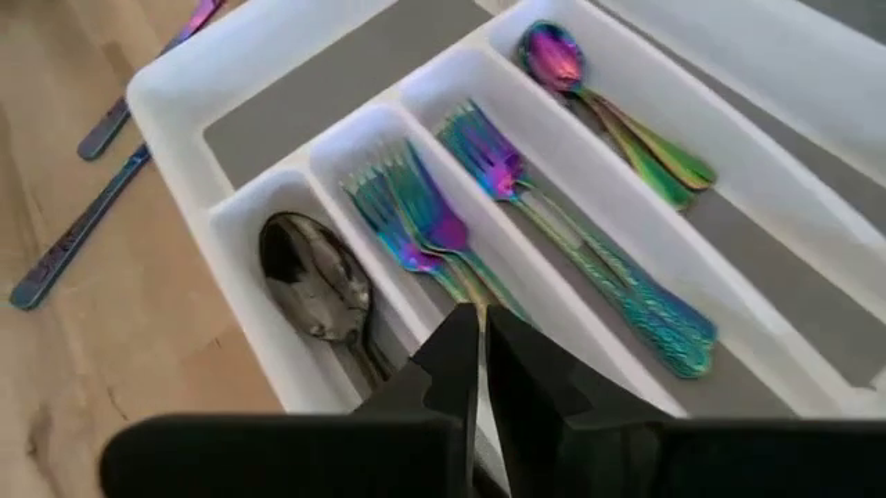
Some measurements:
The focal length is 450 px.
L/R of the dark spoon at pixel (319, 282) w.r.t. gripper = left
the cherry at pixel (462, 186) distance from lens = no cherry in this image
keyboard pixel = not in the image
